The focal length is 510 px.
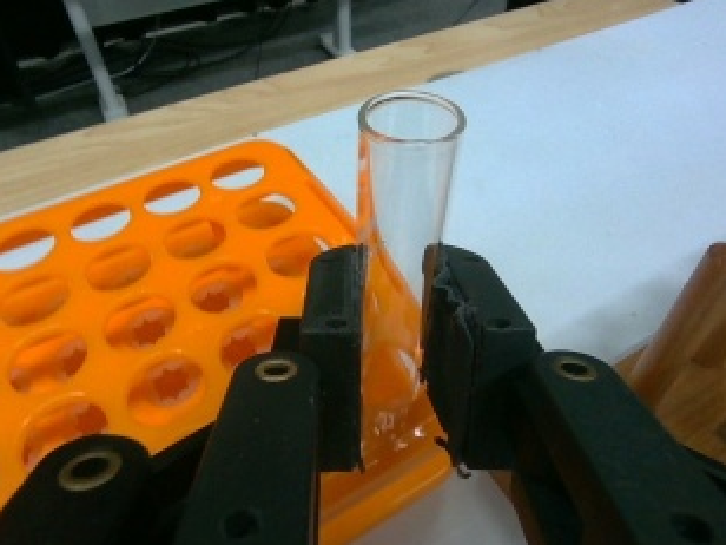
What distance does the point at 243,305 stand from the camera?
13.1 cm

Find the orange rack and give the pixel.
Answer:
(86, 345)

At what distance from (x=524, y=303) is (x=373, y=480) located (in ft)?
0.375

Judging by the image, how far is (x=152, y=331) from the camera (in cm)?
12.7

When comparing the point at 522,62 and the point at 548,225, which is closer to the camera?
the point at 548,225

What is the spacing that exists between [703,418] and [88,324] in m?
0.164

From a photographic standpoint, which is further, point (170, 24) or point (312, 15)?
point (312, 15)

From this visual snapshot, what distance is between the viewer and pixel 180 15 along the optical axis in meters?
1.831

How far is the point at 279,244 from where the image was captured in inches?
5.80

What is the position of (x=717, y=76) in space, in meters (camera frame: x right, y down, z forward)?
(0.212, -0.117, 0.311)

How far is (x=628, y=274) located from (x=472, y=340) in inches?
6.04

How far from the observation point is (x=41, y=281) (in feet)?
0.451

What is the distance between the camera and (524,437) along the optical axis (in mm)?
75

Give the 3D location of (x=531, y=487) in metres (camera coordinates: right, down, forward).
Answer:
(0.024, 0.030, 0.073)

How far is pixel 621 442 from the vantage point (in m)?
0.058

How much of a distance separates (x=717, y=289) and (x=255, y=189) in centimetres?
12.6

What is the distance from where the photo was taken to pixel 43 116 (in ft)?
4.955

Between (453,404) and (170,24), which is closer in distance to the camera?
(453,404)
